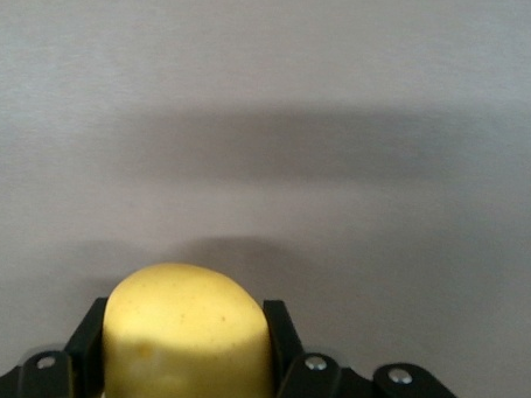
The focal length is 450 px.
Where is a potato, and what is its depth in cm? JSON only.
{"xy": [186, 340], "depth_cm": 12.1}
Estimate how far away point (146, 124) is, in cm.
17.7
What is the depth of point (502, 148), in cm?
18.0
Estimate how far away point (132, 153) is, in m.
0.179
